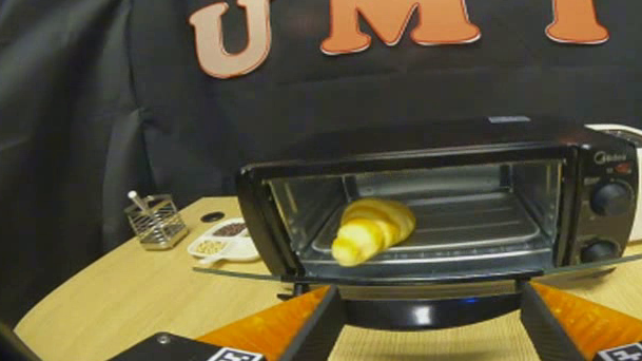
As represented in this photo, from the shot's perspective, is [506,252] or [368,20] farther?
[368,20]

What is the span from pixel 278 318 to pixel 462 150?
0.21m

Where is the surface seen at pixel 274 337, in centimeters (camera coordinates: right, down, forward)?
(-2.1, 6.3, 11.2)

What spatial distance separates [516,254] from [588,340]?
0.765 feet

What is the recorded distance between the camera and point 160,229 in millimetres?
590

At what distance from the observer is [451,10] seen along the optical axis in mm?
634

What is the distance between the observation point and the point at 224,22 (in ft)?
2.74

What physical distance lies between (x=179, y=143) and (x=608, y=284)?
3.579 ft

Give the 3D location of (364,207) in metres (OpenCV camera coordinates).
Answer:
(0.044, 0.031, 0.350)

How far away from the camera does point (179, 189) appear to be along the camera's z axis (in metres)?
1.07

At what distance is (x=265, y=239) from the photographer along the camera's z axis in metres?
0.34

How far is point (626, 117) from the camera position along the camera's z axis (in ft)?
1.82

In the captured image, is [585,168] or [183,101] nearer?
[585,168]

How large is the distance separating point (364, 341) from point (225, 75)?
2.709 feet

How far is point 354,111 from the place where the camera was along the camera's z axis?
0.79 meters

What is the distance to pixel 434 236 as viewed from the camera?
1.119 feet

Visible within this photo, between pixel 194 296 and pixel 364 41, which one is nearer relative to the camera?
pixel 194 296

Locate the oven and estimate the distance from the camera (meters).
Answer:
(440,211), 0.406 meters
